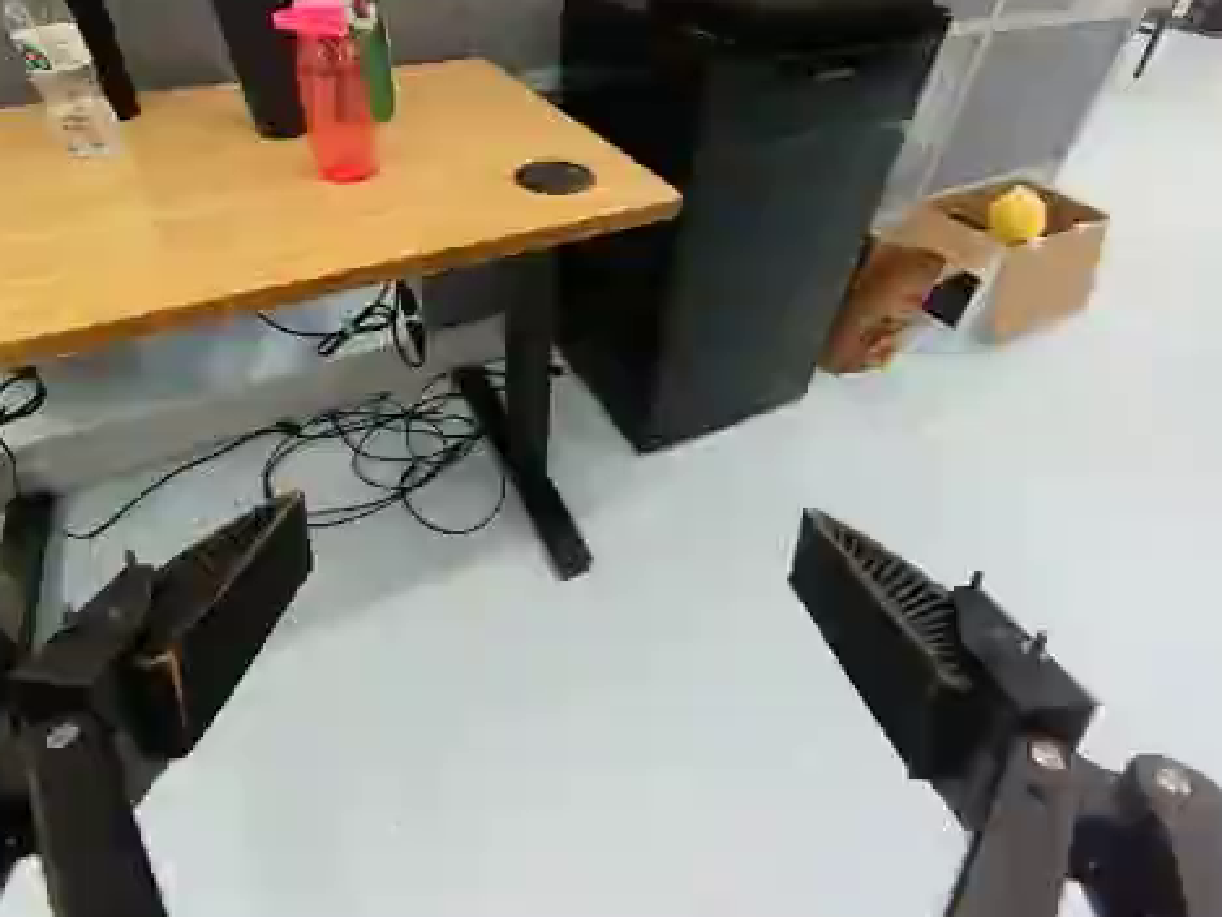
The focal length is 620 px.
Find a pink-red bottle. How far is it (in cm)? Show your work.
Pixel: (326, 58)
Edges: (300, 97), (363, 79)
Size in the image = √((363 - 300)² + (97 - 79)²) = 66 px
Real size ≈ 6.8 cm
Depth = focal length · real size / size in the image = 620 · 6.8 / 66 = 63.9 cm
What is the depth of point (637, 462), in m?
1.335
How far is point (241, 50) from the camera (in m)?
0.735
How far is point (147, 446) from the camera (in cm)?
127.9
